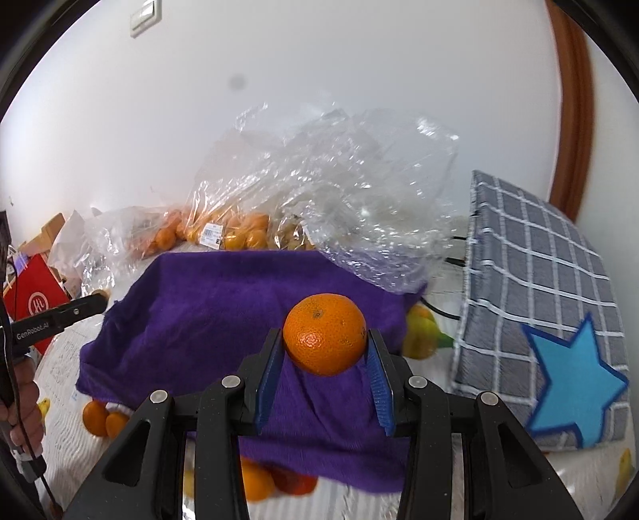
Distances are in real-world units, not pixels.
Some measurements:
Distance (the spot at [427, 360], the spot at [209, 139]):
48 centimeters
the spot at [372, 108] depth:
32 centimeters
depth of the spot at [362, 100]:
31 centimeters
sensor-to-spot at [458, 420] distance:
6 centimeters
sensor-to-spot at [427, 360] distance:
20 centimeters
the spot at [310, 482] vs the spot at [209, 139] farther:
the spot at [209, 139]
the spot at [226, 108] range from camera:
34 centimeters
